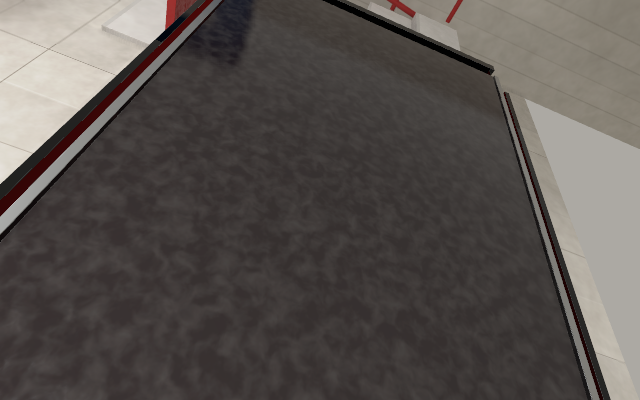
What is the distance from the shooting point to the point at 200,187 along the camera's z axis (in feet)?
3.90

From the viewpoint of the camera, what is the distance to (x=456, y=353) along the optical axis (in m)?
1.12

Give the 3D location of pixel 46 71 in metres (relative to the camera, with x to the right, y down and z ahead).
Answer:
(-2.397, -1.126, 3.526)

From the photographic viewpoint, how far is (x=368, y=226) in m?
1.32

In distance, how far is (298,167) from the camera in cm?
139.1

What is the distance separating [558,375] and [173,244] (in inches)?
46.20

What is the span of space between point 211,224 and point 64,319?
405 millimetres

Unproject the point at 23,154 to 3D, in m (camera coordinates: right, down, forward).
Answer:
(-2.158, -0.331, 2.928)

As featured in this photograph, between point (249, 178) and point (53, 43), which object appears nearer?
point (249, 178)

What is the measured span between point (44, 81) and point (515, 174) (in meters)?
3.74

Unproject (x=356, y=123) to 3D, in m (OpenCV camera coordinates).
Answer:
(0.153, -0.321, 1.687)

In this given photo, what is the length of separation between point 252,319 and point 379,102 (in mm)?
1233

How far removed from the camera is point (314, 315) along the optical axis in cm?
104.9

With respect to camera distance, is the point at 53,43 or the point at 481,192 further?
the point at 53,43

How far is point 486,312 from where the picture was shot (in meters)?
1.26

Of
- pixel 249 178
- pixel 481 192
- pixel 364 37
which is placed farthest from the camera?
pixel 364 37

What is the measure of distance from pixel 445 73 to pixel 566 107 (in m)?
5.84

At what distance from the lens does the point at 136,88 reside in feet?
4.44

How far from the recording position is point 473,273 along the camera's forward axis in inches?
53.23

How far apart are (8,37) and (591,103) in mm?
8049

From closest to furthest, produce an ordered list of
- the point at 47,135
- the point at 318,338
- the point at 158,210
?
1. the point at 318,338
2. the point at 158,210
3. the point at 47,135

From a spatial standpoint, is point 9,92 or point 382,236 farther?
point 9,92

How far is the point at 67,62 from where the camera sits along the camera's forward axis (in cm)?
368.6
